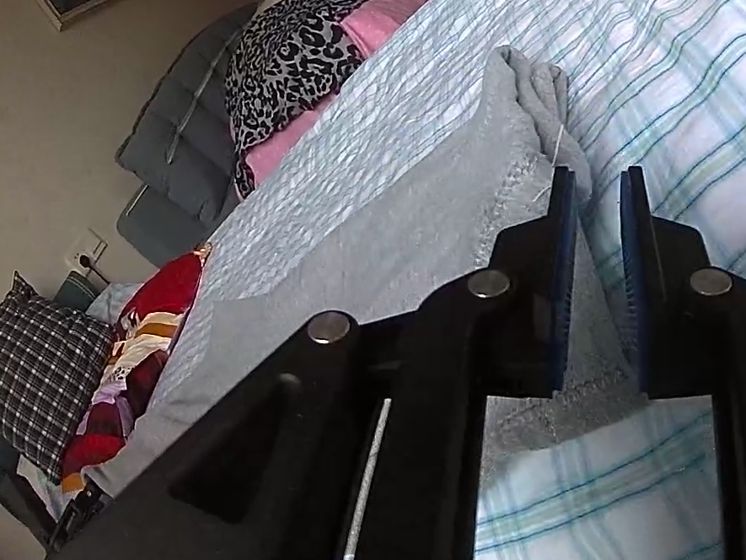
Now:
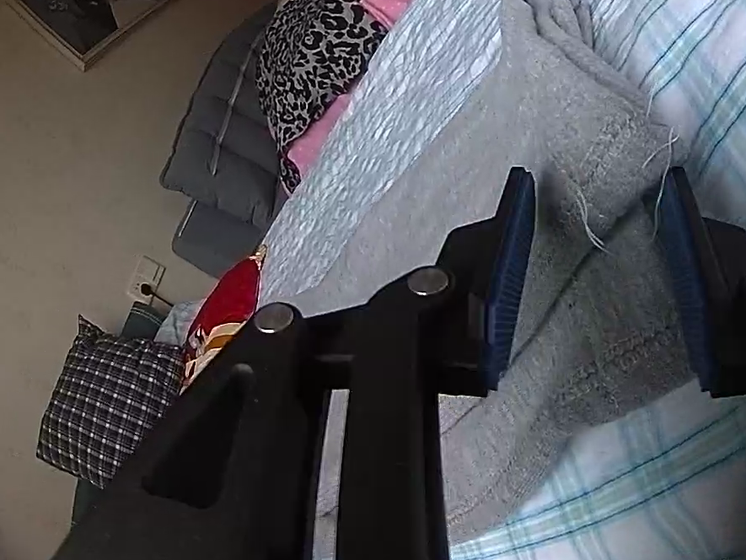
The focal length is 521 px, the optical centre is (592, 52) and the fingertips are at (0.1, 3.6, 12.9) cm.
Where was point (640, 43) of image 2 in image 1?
[610, 127]
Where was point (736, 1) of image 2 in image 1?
[700, 105]
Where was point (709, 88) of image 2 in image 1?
[666, 178]
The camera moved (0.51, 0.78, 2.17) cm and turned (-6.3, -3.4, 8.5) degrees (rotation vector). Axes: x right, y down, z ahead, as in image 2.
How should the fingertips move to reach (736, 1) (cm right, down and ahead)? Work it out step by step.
Same point in image 1: (700, 105)
Lens distortion: too large to triangulate
Depth by eye: about 15.7 cm
Right of the camera: about 4.5 cm
Down from the camera: about -1.6 cm
From the fingertips = (right, down, depth) - fingertips = (4.5, -1.6, 15.7) - (0.1, 3.6, 12.9) = (4.4, -5.2, 2.8) cm
Would closing now pinch that exact spot? no
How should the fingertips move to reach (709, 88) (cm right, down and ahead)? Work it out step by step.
Same point in image 1: (666, 178)
Lens distortion: too large to triangulate
Depth by eye: about 14.9 cm
Right of the camera = (x - centre x) * depth / focal length = (709 - 592) * 14.9 / 521 = 3.3 cm
Down from the camera = (y - centre y) * depth / focal length = (88 - 52) * 14.9 / 521 = 1.0 cm
From the fingertips = (right, down, depth) - fingertips = (3.3, 1.0, 14.9) - (0.1, 3.6, 12.9) = (3.2, -2.6, 2.0) cm
Would closing now pinch that exact spot? no
